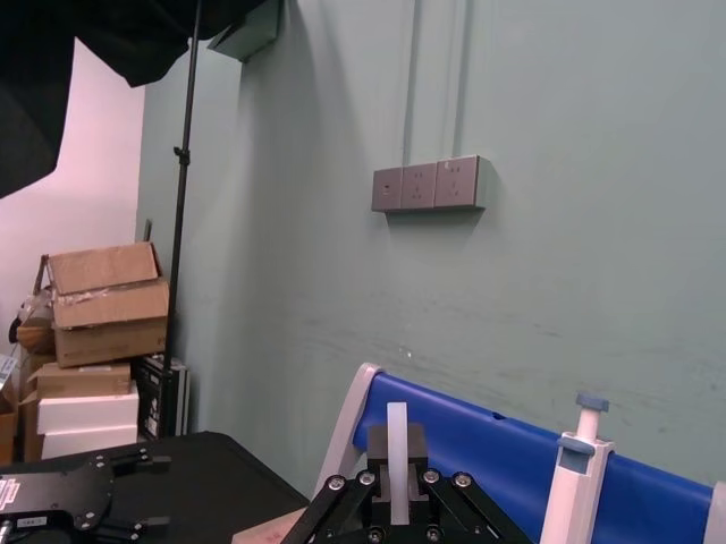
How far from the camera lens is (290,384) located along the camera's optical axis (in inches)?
48.91

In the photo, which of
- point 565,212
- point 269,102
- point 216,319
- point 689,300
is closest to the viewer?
point 689,300

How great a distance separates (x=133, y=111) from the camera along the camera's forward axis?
2.477 meters

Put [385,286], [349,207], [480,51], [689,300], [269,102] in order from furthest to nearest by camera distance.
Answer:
[269,102], [349,207], [385,286], [480,51], [689,300]

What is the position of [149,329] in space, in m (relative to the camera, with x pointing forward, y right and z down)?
(1.827, -0.898, 0.206)

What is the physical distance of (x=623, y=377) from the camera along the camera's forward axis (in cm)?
61.1

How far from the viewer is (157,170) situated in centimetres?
229.7

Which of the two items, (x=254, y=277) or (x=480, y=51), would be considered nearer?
(x=480, y=51)

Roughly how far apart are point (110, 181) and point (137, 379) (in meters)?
1.221

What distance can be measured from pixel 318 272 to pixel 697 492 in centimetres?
98.2

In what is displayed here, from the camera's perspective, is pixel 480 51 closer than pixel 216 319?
Yes

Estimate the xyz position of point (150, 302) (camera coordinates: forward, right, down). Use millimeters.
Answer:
(1800, -880, 93)

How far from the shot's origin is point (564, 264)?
0.678 metres

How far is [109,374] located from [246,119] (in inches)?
42.66

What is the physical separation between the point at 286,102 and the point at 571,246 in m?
0.970

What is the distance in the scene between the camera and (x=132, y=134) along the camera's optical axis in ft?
8.148

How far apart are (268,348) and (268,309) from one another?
0.116 meters

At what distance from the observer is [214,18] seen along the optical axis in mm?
1167

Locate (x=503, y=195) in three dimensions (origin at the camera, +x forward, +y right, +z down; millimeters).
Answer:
(763, 232, -143)

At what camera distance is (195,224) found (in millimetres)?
1831

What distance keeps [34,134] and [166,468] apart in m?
1.066

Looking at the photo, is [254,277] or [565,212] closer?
[565,212]

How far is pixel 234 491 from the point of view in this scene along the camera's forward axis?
693 mm
